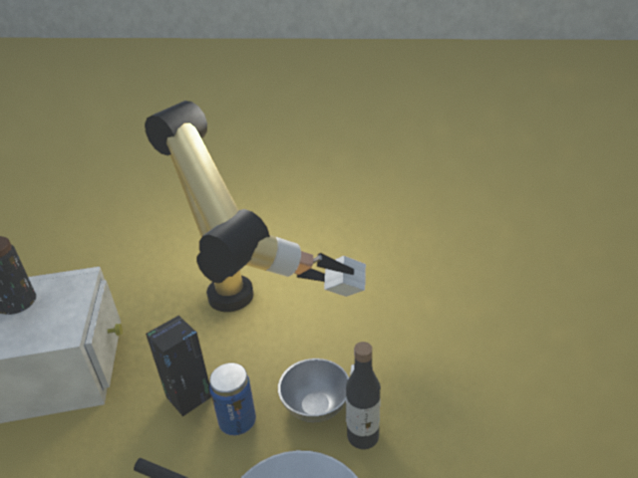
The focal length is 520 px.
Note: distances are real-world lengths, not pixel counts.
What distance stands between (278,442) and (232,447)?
85 mm

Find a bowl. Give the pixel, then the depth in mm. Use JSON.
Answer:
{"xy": [313, 389], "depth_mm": 1061}

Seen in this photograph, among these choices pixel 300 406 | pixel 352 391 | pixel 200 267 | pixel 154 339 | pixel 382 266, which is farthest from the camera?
pixel 382 266

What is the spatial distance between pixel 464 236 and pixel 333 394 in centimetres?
67.8

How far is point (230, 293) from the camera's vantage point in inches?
49.99

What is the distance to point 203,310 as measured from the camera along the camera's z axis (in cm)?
128.6

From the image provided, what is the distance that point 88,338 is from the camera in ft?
3.321

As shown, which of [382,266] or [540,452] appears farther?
[382,266]

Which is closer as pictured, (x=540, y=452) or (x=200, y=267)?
(x=540, y=452)

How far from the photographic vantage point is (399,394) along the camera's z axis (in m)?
1.047

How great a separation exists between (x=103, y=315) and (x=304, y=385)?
17.83 inches

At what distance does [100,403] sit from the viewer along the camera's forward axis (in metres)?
1.058

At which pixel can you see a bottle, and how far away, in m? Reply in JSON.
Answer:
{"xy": [363, 399], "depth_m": 0.872}

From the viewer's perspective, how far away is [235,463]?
0.938m

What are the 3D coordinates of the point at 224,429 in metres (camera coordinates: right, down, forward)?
(-0.177, 0.359, 0.977)

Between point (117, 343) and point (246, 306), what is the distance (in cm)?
30.8

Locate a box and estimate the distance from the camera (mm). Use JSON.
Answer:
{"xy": [179, 364], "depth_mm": 964}

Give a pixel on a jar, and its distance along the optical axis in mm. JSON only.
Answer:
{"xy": [232, 398], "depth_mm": 924}

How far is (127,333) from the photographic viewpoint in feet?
4.039

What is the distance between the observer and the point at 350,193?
1736 millimetres

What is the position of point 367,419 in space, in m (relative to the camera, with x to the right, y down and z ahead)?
(0.084, 0.314, 0.901)
